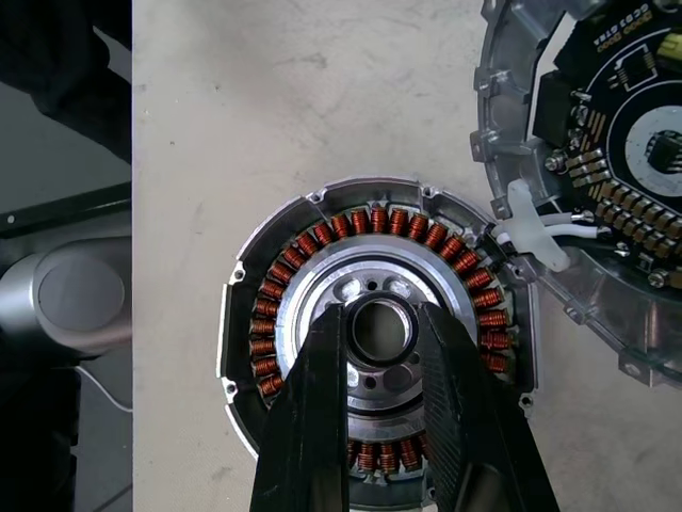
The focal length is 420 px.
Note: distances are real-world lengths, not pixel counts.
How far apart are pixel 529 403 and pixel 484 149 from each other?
6.2 centimetres

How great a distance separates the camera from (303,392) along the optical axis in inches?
2.67

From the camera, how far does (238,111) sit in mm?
162

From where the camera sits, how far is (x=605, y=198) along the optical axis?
8.0 cm

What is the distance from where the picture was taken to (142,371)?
141 millimetres

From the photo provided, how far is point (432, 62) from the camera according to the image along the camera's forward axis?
5.99 inches

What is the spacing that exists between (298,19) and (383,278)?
11.7 cm

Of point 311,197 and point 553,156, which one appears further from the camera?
point 311,197

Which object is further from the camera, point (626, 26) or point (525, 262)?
point (525, 262)

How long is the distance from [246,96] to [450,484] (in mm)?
148

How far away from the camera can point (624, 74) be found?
2.80 inches

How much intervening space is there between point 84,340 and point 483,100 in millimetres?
286

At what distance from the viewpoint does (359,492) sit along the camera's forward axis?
4.17 inches

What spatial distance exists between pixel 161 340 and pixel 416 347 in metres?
0.088

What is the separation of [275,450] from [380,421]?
53mm

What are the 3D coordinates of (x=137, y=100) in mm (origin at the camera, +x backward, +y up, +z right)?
(-172, 64, -82)

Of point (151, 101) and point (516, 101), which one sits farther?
point (151, 101)

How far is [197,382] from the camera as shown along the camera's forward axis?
0.138 m

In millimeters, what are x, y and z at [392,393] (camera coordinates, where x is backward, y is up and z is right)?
(-108, -35, 14)

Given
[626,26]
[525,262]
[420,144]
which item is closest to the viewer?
[626,26]

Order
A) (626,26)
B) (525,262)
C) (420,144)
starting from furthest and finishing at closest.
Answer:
(420,144) > (525,262) > (626,26)

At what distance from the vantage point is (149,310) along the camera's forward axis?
147mm

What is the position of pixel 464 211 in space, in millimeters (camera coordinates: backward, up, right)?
(-116, 12, 35)
